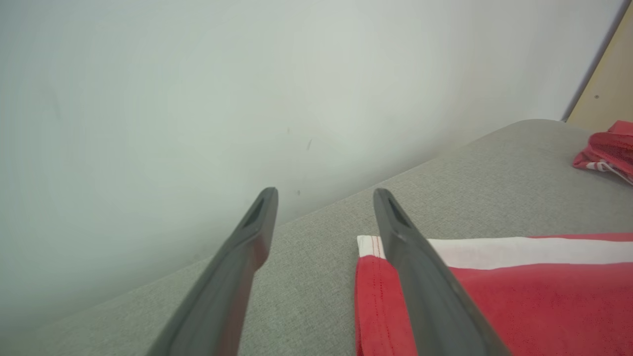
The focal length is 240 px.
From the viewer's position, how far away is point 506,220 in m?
0.259

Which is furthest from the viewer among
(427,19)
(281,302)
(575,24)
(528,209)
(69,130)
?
(575,24)

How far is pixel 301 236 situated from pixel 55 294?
0.354 m

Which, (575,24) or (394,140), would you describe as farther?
(575,24)

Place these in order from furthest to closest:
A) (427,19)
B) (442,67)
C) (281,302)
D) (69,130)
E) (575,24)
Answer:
(575,24), (442,67), (427,19), (69,130), (281,302)

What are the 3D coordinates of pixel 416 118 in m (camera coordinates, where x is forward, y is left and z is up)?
(0.508, -0.216, 0.148)

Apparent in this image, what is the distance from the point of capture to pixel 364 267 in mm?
207

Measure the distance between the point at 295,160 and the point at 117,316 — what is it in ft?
0.959

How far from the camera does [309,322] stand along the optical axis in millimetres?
172

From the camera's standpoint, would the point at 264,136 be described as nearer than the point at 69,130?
No

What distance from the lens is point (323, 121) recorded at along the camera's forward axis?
39.3 cm

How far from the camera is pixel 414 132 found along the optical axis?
52.8 cm

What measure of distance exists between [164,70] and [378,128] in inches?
13.95

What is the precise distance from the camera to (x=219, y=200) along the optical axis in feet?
1.197

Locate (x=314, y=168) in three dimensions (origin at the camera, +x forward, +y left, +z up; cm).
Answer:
(43.0, 0.2, 3.5)

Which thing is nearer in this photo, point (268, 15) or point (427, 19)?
point (268, 15)

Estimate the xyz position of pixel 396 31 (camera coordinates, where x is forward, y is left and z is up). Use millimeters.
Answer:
(379, -131, 252)

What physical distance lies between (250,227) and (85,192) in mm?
307

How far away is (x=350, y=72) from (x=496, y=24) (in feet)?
1.220

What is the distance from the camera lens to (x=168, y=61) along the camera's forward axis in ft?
0.826

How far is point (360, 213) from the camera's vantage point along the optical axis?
276mm

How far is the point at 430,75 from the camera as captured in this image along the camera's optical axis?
1.522 feet

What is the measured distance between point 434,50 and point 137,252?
602mm
